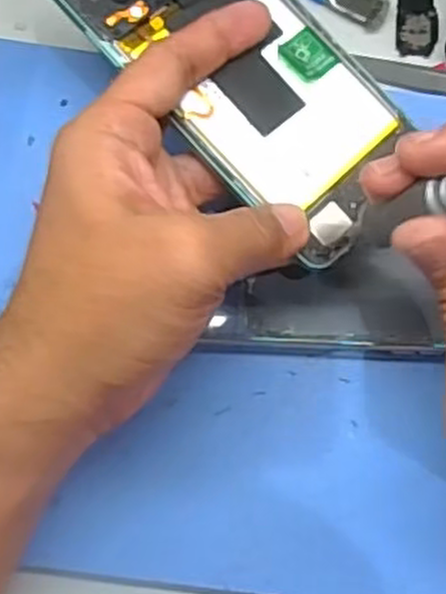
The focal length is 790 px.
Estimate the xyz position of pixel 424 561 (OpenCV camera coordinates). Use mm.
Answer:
(76, 98, 303)

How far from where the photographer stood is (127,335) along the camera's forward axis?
23.5cm

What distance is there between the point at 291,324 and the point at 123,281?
0.358ft

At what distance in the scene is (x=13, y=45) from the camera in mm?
370

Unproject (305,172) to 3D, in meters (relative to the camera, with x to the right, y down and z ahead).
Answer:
(0.031, -0.047, 0.296)

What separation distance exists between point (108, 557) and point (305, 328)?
0.373 ft

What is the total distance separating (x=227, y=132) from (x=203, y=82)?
0.84 inches

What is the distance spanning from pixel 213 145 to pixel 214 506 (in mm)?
137

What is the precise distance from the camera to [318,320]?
0.32 meters

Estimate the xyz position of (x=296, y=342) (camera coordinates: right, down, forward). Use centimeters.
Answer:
(3.0, 1.8, 32.4)

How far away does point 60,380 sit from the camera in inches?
9.51

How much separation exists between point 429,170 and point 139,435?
0.16m

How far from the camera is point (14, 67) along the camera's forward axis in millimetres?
367

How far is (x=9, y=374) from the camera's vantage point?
24.7 cm

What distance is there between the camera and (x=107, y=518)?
308mm

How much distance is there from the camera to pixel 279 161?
29.6 centimetres

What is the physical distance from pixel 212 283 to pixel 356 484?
0.396 feet

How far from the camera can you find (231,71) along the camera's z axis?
0.30 m
